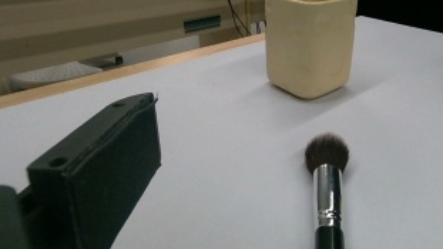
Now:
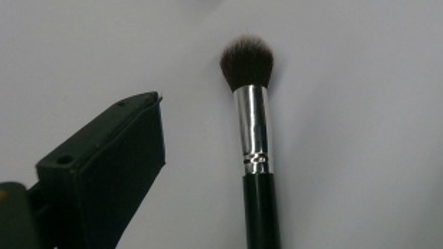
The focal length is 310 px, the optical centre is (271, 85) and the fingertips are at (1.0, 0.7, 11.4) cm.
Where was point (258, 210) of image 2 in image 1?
out of view
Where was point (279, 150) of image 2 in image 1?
[349, 218]
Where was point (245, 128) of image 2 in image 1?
[322, 192]
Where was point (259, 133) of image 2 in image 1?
[334, 197]
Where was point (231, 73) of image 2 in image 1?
[315, 154]
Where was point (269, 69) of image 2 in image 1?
[346, 160]
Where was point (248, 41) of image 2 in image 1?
[333, 135]
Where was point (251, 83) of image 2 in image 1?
[331, 163]
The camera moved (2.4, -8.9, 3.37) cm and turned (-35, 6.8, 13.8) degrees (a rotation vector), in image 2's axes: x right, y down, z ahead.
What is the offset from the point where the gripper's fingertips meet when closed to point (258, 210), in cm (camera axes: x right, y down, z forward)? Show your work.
Same point in image 1: out of view, so can't triangulate
Estimated depth ~ 15.3 cm
Right of the camera = (x - centre x) * depth / focal length = (258 - 271) * 15.3 / 310 = -0.6 cm
Down from the camera = (y - centre y) * depth / focal length = (210 - 85) * 15.3 / 310 = 6.2 cm
From the fingertips = (right, down, depth) - fingertips = (-0.6, 6.2, 15.3) - (1.0, 0.7, 11.4) = (-1.6, 5.5, 3.9) cm
Would the fingertips close on that exact spot? no
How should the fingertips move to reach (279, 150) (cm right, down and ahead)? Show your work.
Same point in image 1: (349, 218)
Lens distortion: small
Without the rotation = (349, 218) rotated by (35, -6.8, -13.8) degrees = (312, 5)
Shift in y = 5 - 150 = -145 px
Pixels from centre = 5 - 85 = -80 px
Depth = (focal length * move down - pixels from centre * move ahead) / shift = (310 * (-8.9) - (-80) * 3.37) / (-145) = (-2759 - (-269.6)) / (-145) = -2489.4 / (-145) = 17.2 cm
Right of the camera = (x - centre x) * depth / focal length = (279 - 271) * 17.2 / 310 = 0.4 cm
Down from the camera = (y - centre y) * depth / focal length = (150 - 85) * 17.2 / 310 = 3.6 cm
From the fingertips = (right, down, depth) - fingertips = (0.4, 3.6, 17.2) - (1.0, 0.7, 11.4) = (-0.6, 2.9, 5.8) cm
Would the fingertips close on that exact spot? no
